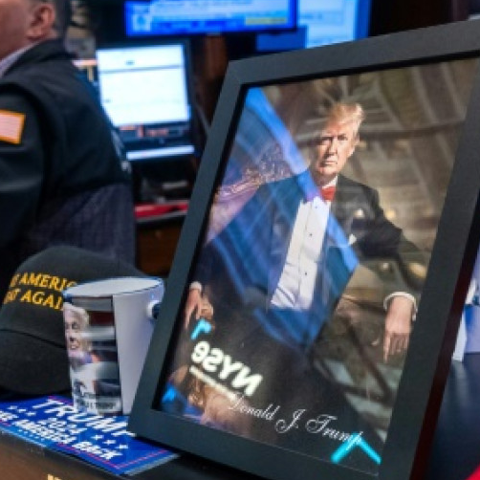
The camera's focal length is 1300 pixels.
(1) Does the white paper cup surpass 10 cm in width?
Solution: nope
(2) I need the length of the framed photograph of trump. Measure in centimetres. Roughly is fine.
Solution: 34 cm
(3) The white paper cup, length end to end in centimetres? Roughly is fine.
Solution: 11 cm
(4) Need the closer of the black trump hat and the framed photograph of trump to the camera.
Solution: the framed photograph of trump
(5) How far do you reckon the white paper cup at (108, 340) is from the framed photograph of trump at (331, 260) in centimetres? Roughly is fine.
Solution: 23 cm
